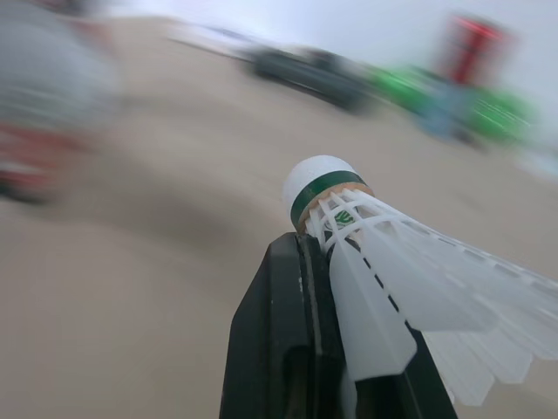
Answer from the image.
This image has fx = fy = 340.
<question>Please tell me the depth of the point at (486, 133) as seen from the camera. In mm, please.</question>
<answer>about 505 millimetres</answer>
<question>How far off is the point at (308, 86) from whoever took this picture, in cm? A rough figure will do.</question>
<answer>about 54 centimetres</answer>
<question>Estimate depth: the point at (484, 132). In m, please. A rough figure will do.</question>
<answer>about 0.51 metres</answer>
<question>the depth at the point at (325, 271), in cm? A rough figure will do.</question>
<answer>about 7 centimetres</answer>
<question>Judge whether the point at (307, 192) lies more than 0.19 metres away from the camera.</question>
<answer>nope</answer>
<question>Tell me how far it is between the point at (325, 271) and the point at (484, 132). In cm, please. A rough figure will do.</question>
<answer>about 54 centimetres</answer>
